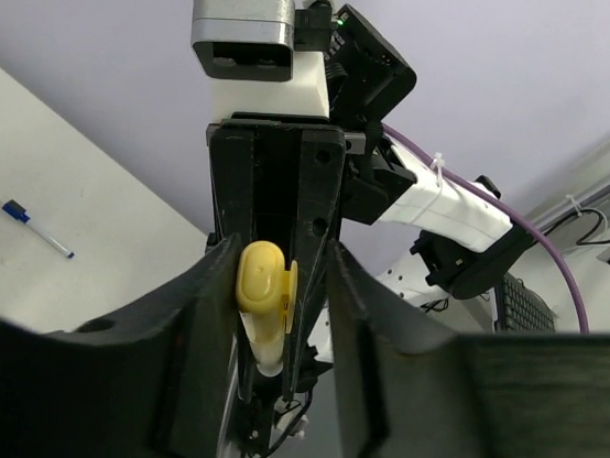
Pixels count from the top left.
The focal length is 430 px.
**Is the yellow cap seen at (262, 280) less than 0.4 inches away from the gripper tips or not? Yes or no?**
no

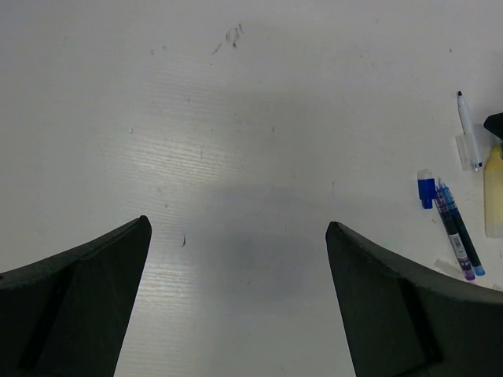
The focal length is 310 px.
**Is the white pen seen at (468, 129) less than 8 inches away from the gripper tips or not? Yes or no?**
no

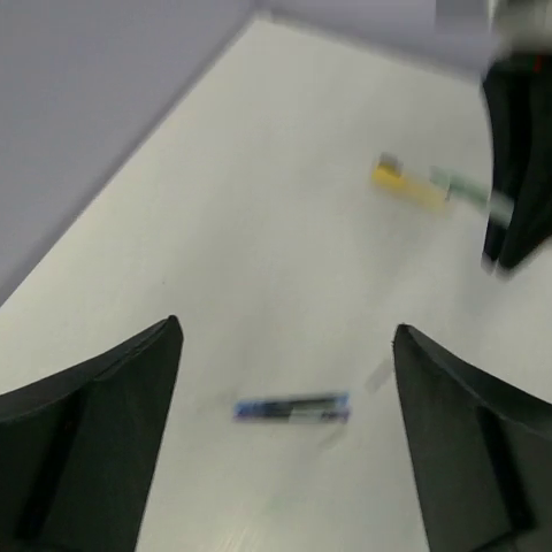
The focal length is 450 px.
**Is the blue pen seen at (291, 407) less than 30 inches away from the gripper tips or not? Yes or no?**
yes

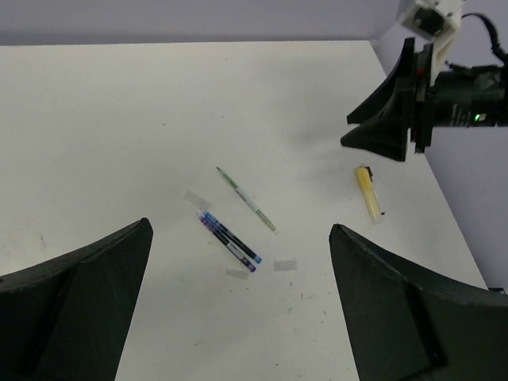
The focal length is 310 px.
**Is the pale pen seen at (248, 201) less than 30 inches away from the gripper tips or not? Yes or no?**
yes

